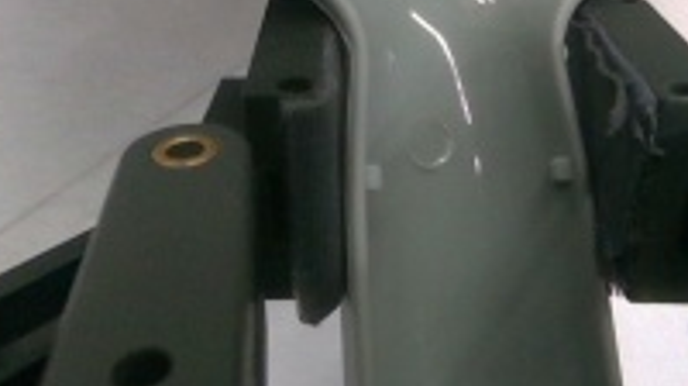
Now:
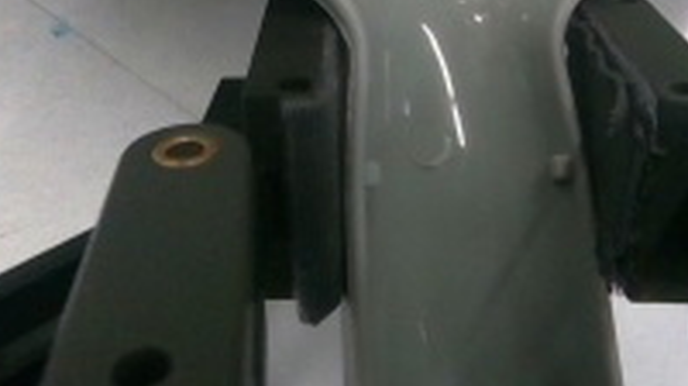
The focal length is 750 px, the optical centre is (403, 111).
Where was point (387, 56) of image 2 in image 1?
moved
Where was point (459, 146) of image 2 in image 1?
moved
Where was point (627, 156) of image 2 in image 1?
on the gripper
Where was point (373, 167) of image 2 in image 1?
moved
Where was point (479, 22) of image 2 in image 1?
moved
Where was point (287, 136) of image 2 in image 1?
on the gripper
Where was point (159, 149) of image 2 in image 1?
on the gripper
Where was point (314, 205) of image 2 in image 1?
on the gripper
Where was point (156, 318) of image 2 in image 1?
on the gripper
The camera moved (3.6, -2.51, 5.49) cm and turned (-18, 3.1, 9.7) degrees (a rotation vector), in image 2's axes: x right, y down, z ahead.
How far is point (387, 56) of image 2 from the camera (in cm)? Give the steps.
In image 1: it moved, so can't triangulate
Depth ≈ 9.5 cm
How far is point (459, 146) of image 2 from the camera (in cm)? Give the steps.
In image 1: it moved, so can't triangulate
Depth ≈ 9.1 cm
